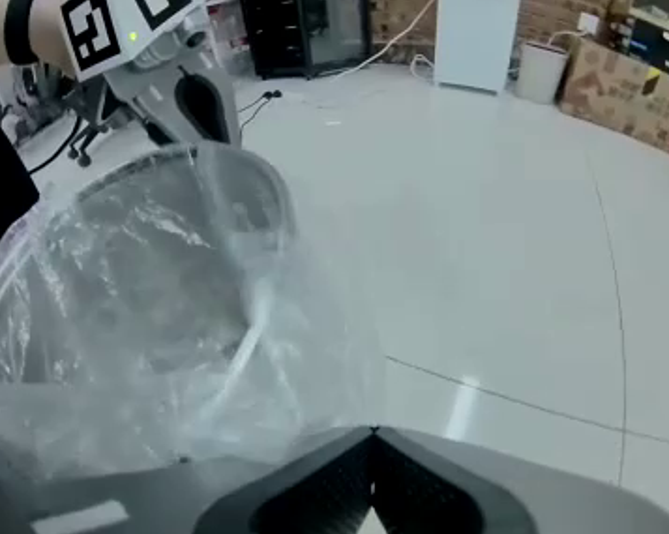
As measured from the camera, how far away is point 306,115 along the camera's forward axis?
96.9 cm

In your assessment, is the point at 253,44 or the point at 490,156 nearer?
the point at 490,156

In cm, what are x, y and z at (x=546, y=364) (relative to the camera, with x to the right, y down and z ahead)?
(28.8, 13.2, 30.9)

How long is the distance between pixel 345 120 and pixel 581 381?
93.3cm

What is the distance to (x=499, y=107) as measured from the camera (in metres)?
0.878

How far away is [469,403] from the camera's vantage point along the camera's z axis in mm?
302

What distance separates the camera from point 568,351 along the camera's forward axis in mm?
311

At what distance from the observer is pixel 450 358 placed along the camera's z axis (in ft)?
1.132

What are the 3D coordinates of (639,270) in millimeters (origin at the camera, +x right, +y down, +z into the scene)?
(587, -6, 365)

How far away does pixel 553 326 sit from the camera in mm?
340

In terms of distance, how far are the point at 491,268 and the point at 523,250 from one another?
0.086 metres

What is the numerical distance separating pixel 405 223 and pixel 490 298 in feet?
0.702

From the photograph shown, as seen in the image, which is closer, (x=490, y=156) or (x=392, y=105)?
(x=490, y=156)

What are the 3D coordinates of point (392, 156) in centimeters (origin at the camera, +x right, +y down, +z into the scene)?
(14.4, -28.7, 69.8)

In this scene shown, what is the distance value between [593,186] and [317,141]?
76.7 centimetres

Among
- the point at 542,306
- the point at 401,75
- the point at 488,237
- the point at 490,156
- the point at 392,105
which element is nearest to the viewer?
the point at 542,306

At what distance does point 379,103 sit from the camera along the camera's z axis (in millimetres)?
963

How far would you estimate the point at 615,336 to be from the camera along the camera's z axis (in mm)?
304

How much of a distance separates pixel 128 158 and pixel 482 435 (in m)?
1.458

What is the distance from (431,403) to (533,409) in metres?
0.134

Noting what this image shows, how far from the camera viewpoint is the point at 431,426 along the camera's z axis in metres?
0.295

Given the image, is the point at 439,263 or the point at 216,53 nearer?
the point at 439,263

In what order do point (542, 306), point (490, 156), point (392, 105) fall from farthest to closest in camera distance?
point (392, 105) > point (490, 156) > point (542, 306)
